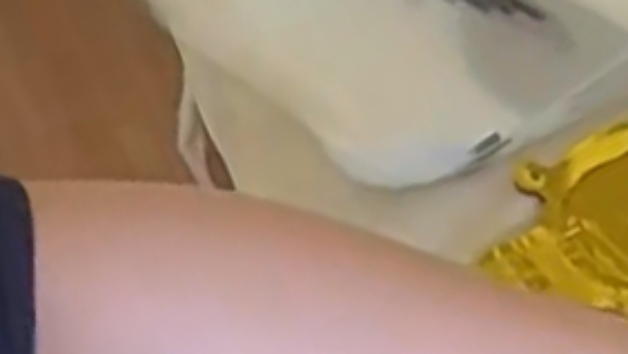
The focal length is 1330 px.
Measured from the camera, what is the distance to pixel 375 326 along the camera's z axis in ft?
1.12

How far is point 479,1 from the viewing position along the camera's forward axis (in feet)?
2.09

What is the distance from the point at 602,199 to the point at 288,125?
0.14 meters

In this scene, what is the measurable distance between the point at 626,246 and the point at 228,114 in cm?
18.1

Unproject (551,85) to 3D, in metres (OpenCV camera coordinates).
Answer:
(0.105, -0.041, 0.587)

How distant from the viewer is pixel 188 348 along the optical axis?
337 mm

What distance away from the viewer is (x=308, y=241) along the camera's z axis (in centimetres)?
35.2

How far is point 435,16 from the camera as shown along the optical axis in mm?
641

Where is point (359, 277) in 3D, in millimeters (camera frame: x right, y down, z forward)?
(12, 26, 347)

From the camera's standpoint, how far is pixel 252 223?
353 mm

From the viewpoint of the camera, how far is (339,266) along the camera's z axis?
0.35 m

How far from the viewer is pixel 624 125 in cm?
57.5

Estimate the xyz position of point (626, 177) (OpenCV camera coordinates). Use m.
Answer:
(0.130, 0.000, 0.547)

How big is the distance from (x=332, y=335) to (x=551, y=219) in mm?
217

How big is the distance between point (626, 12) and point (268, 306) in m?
0.34

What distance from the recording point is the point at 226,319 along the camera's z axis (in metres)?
0.34
